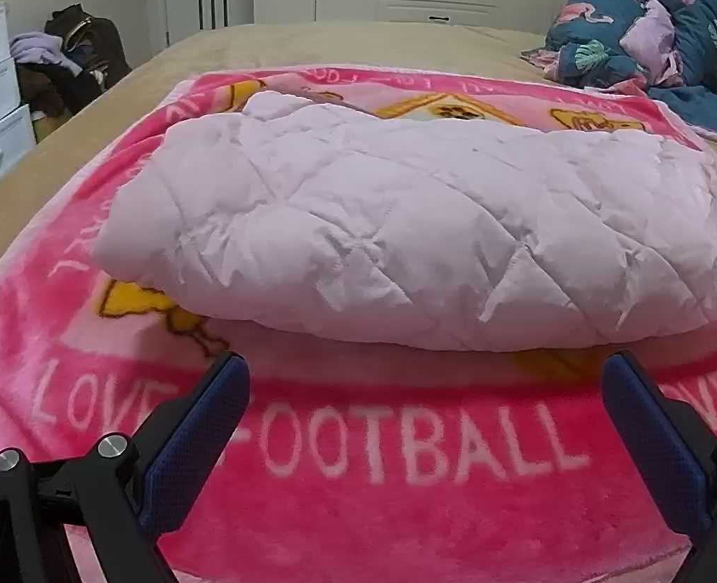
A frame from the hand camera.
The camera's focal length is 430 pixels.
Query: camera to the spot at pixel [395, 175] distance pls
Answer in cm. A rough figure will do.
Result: 27 cm
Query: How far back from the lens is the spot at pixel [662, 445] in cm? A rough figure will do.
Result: 7 cm
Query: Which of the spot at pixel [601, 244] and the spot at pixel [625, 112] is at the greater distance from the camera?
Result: the spot at pixel [625, 112]
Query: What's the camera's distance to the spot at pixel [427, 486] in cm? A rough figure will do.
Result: 23 cm
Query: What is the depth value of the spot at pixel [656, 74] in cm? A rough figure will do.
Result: 86 cm
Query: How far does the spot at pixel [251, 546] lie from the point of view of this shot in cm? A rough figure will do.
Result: 20 cm
